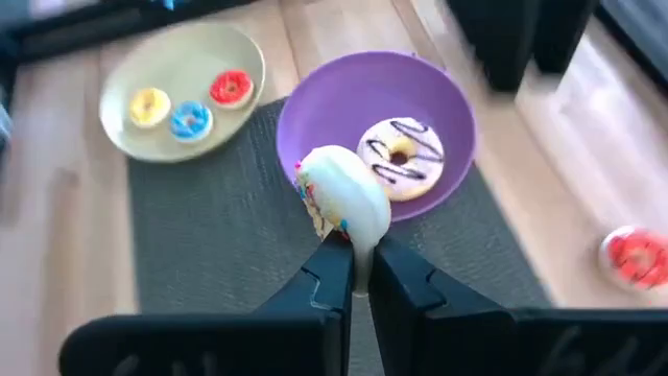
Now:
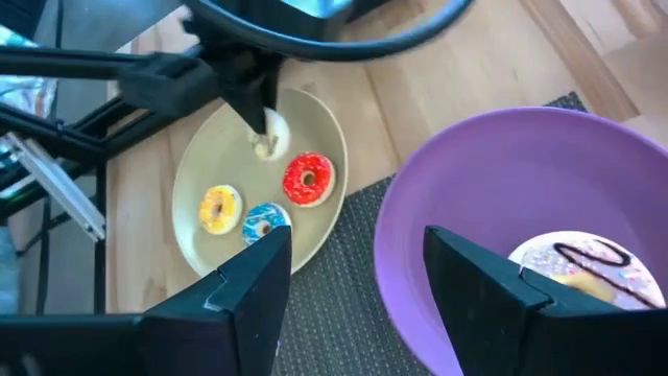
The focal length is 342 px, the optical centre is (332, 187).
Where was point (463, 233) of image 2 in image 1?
[340, 127]
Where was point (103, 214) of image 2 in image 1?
[10, 117]
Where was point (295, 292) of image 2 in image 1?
[210, 171]
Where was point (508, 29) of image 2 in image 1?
[381, 13]
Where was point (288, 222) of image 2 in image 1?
[210, 117]
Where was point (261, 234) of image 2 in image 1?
[186, 124]
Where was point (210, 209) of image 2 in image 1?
[140, 105]
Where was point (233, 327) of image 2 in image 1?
on the gripper
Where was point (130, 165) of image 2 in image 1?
[51, 76]
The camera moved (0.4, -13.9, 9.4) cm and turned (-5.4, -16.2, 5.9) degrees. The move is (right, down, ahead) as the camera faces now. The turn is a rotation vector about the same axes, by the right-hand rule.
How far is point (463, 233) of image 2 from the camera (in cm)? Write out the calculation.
Same point in image 1: (340, 127)
Lens distortion: small
With the camera's turn undone = (340, 127) rotated by (5.4, 16.2, -5.9) degrees = (433, 84)
Parallax in y = 84 − 233 = -149 px
Pixels from centre = 84 − 187 = -103 px
Depth = (focal length × move down − pixels from centre × move ahead) ÷ parallax = (342 × (-13.9) − (-103) × 9.4) ÷ (-149) = (-4753.8 − (-968.2)) ÷ (-149) = -3785.6 ÷ (-149) = 25.4 cm
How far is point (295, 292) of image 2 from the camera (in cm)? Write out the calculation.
Same point in image 1: (210, 171)
Lens distortion: small
With the camera's turn undone = (210, 171) rotated by (5.4, 16.2, -5.9) degrees = (308, 147)
Parallax in y = 147 − 292 = -145 px
Pixels from centre = 147 − 187 = -40 px
Depth = (focal length × move down − pixels from centre × move ahead) ÷ parallax = (342 × (-13.9) − (-40) × 9.4) ÷ (-145) = (-4753.8 − (-376)) ÷ (-145) = -4377.8 ÷ (-145) = 30.2 cm
